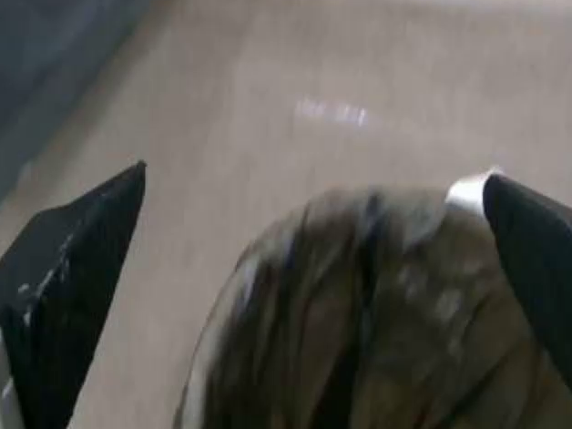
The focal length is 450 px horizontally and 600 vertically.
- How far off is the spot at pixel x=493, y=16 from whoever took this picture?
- 42.0 in
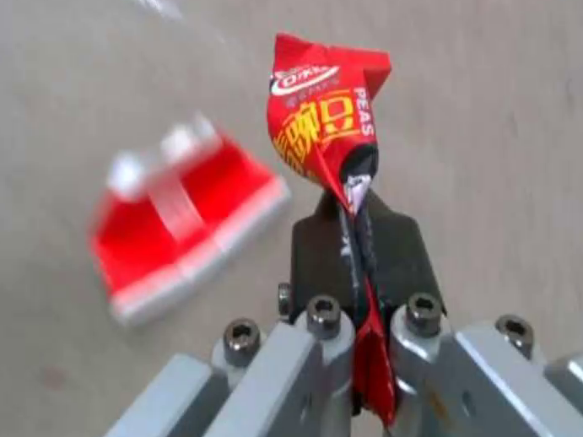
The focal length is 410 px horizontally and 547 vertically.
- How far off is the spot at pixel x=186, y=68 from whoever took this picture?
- 18.3 in
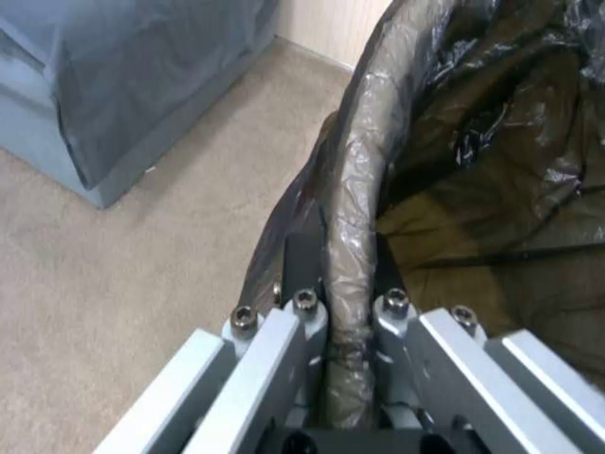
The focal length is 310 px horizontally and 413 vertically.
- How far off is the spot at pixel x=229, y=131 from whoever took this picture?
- 31.4 in
